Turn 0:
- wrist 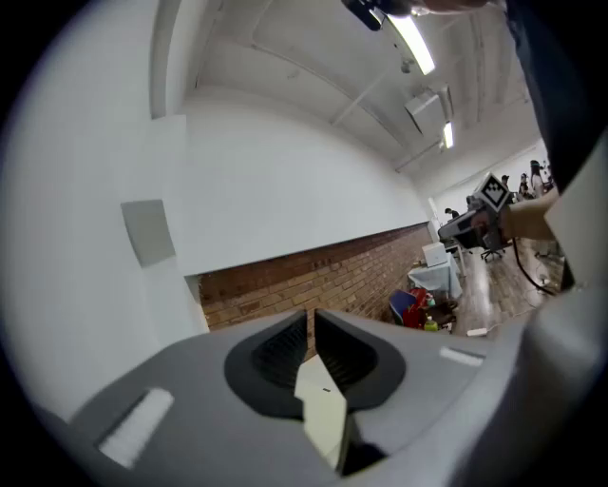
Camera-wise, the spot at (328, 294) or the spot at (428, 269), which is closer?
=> spot at (328, 294)
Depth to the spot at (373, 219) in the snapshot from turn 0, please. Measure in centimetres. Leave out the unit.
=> 134.9
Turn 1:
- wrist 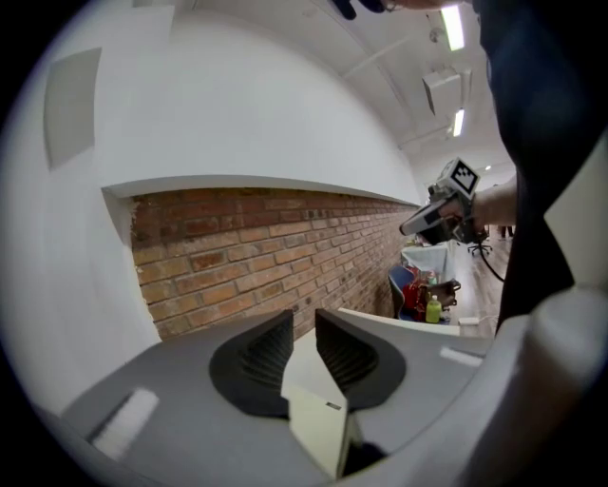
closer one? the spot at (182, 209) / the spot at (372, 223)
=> spot at (182, 209)
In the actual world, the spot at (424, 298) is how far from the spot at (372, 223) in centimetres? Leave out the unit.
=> 74.5
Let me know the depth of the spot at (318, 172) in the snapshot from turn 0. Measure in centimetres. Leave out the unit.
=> 108.1
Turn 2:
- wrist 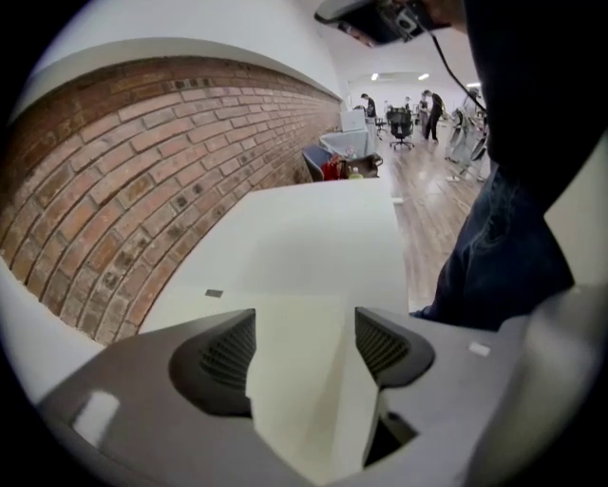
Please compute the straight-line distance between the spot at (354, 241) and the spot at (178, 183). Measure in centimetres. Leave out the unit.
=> 55.9
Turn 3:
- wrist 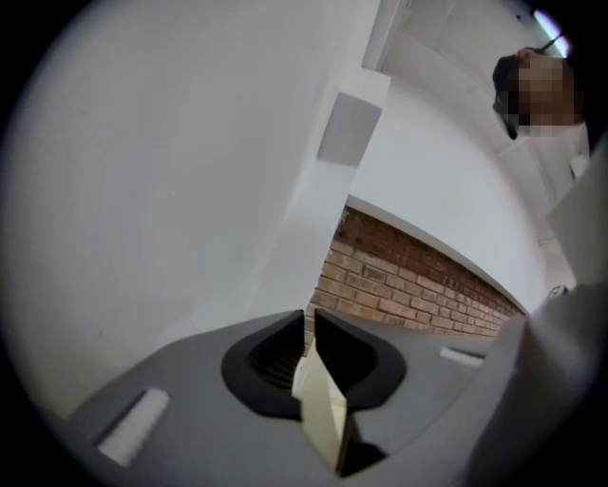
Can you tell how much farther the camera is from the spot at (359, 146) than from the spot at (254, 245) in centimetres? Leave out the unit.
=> 12.7
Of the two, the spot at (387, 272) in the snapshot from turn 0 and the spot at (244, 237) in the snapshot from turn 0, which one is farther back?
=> spot at (387, 272) in the snapshot from turn 0
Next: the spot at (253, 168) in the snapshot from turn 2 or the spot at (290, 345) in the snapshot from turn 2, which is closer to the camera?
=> spot at (290, 345) in the snapshot from turn 2
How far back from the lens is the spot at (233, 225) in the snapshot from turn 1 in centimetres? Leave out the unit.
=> 47.9
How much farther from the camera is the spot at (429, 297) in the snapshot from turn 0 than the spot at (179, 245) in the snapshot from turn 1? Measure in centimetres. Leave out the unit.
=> 70.3
